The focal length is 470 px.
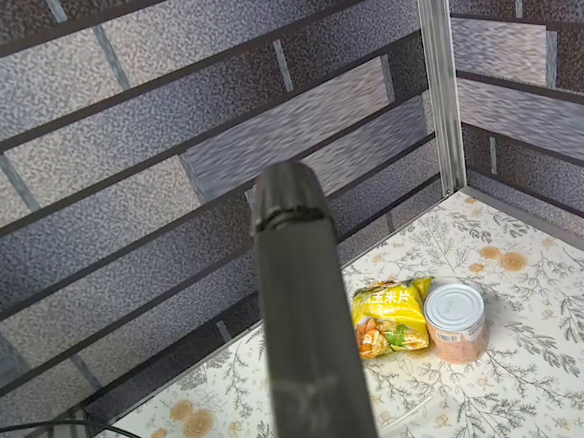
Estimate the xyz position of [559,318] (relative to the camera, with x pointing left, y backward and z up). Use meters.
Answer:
(-0.353, -0.573, -0.123)

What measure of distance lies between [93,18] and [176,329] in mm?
419

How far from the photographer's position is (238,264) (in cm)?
76.1

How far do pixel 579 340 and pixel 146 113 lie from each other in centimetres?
60.4

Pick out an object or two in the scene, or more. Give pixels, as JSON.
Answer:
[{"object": "black spray nozzle", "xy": [307, 339]}]

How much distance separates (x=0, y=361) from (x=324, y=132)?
1.716 ft

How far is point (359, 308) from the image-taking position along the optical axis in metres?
0.644

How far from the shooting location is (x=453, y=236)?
0.758 m

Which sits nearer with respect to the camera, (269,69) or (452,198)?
(269,69)

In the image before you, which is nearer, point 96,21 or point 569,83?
point 96,21

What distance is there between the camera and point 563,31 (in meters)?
0.570

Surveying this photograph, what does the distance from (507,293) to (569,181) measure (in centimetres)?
19.9

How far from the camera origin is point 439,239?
2.509 feet

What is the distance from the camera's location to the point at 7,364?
65.5 cm

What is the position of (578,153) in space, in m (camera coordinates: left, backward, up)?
(-0.423, -0.632, 0.090)

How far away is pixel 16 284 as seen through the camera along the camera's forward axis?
622mm

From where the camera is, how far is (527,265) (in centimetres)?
66.0

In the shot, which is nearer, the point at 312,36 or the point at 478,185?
the point at 312,36
